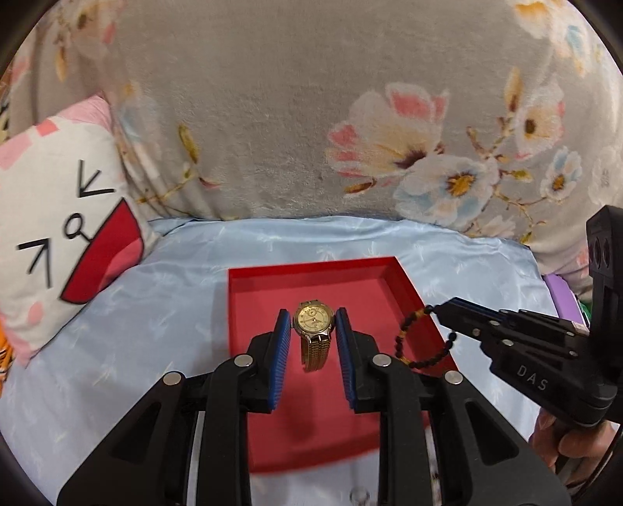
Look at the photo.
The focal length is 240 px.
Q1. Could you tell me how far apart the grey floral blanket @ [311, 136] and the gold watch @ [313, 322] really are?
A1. about 29.2 centimeters

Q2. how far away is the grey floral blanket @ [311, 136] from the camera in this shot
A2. about 32.1 centimeters

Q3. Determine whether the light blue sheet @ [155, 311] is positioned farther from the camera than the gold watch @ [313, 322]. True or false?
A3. true

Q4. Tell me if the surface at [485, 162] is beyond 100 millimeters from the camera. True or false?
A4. true

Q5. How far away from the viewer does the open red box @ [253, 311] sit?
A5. about 30.5 centimeters

